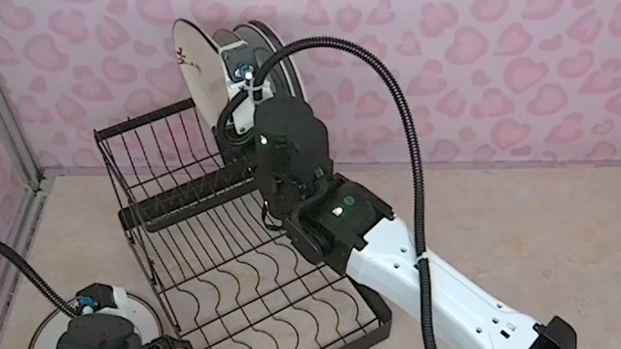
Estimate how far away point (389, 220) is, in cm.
63.6
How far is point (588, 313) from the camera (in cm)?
103.7
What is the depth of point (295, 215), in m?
0.639
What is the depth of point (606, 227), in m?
1.145
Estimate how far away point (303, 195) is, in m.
0.639
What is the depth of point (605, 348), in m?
0.994
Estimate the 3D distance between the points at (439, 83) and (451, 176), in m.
0.185
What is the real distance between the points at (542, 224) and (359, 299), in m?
0.368
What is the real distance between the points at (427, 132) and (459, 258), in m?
0.251
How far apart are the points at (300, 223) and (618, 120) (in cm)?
82.1
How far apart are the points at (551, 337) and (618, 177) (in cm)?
75.8
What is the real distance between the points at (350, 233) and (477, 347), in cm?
15.5
